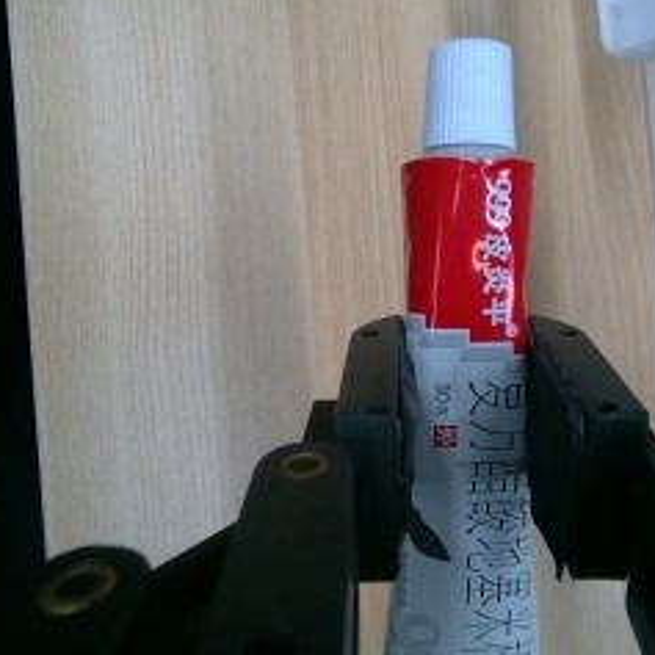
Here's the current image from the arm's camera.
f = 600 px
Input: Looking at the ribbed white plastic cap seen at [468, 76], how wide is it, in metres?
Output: 0.014 metres
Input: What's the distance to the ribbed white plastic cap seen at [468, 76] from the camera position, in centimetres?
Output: 9.4 centimetres
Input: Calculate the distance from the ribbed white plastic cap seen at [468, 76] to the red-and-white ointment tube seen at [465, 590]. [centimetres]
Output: 8.0 centimetres
